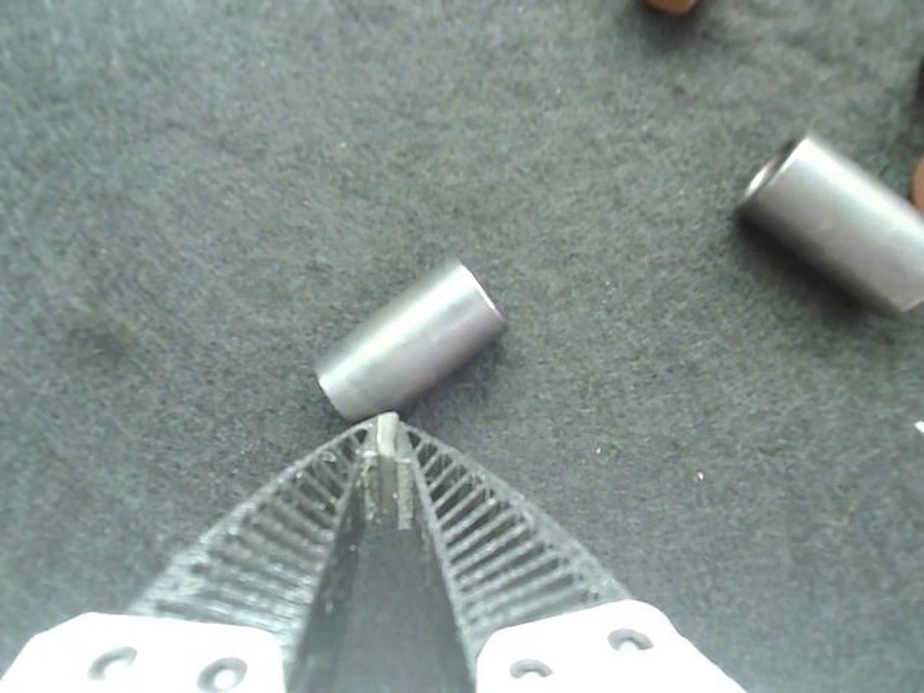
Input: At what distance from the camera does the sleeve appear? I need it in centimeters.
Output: 14.0 cm
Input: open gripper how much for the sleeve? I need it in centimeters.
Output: 2.0 cm
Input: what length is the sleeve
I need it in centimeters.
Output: 4.1 cm
